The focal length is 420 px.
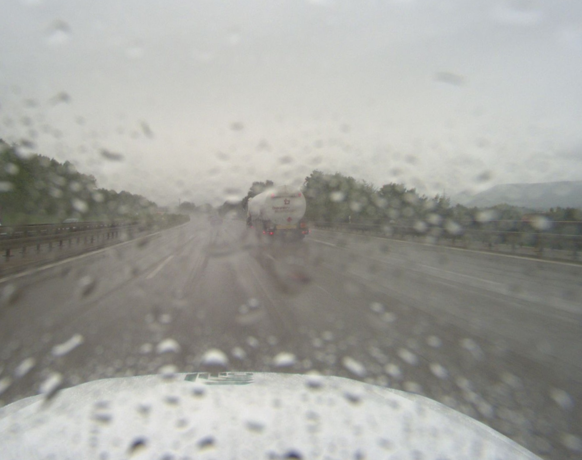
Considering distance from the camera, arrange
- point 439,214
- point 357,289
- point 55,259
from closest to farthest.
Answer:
point 357,289 < point 55,259 < point 439,214

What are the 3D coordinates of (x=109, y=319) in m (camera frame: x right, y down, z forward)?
(-2.85, 1.39, 6.23)

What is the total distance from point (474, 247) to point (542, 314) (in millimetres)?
11916

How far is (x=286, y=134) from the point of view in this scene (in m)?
23.0

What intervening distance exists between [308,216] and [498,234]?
29.8 feet

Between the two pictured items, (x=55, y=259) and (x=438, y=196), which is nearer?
(x=55, y=259)

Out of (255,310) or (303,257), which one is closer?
(255,310)

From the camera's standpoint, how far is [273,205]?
2343 cm

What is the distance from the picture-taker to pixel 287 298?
23.4m

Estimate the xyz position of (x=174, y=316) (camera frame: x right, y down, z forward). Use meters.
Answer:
(-1.89, 1.37, 6.55)

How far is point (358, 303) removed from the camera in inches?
308

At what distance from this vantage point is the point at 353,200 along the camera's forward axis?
59921 millimetres

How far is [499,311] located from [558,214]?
7055cm

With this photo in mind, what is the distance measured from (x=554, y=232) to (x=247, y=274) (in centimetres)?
1338

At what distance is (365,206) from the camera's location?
193ft

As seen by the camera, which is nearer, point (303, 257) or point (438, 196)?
point (303, 257)

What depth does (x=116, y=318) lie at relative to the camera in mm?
6322

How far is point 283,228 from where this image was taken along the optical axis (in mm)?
23580

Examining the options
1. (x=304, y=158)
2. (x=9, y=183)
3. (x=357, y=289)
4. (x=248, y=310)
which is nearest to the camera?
(x=248, y=310)

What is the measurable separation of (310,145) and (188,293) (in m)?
16.3

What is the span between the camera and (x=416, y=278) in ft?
34.9

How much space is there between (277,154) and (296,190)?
2.18 m

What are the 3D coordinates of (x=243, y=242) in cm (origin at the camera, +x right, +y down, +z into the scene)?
(-275, 71, 2321)
